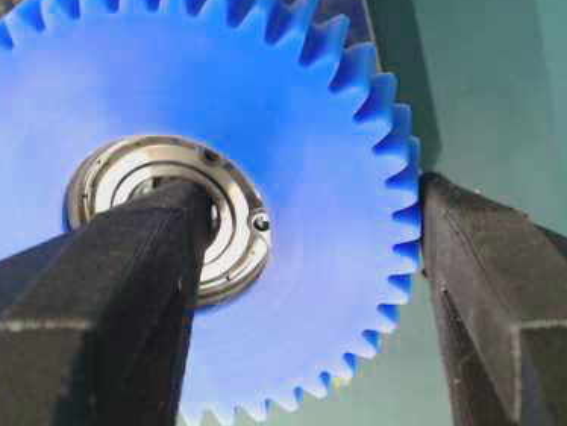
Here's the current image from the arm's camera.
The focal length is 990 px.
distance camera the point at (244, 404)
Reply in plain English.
The point at (244, 404) lies at roughly 6.8 in from the camera.
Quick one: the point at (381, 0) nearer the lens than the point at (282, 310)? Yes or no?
no
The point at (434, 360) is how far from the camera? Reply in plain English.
In camera coordinates, the point at (434, 360) has a depth of 10.8 in.
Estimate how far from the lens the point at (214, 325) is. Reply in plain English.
The camera depth at the point at (214, 325) is 6.6 in.
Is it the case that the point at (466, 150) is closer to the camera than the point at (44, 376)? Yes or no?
no
